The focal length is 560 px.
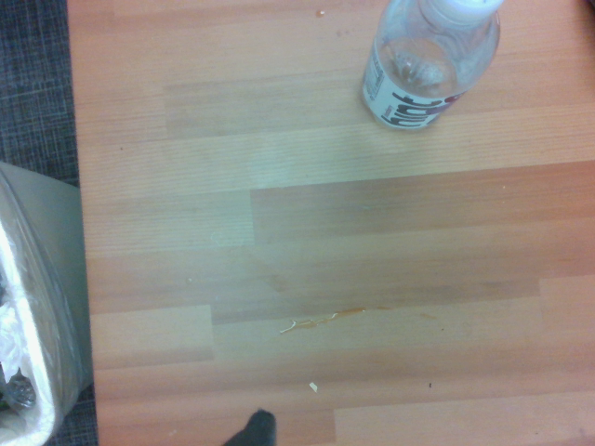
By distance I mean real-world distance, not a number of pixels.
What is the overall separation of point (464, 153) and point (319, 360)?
0.635 ft

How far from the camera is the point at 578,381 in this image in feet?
1.395

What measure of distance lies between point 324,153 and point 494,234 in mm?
143

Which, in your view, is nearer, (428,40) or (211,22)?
(428,40)

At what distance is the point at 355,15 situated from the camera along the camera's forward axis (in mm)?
439

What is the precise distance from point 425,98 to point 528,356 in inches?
8.67

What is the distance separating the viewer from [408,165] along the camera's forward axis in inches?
17.14

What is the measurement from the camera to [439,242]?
0.433 m

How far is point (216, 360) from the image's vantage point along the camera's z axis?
431mm

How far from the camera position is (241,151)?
1.437 ft

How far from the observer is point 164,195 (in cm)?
43.8

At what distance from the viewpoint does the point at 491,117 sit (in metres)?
0.435

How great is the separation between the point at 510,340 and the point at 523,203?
0.105 m

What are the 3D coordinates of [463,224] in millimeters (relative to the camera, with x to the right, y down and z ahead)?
(126, 5, 433)

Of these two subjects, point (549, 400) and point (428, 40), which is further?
point (549, 400)

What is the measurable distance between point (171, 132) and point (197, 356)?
17.4cm

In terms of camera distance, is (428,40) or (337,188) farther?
(337,188)

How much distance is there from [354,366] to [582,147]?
0.240 m

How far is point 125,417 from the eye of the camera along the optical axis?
0.429 metres

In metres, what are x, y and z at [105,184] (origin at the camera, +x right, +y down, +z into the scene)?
(-0.150, -0.026, 0.439)

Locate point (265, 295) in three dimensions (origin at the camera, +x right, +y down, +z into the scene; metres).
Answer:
(-0.026, 0.060, 0.433)
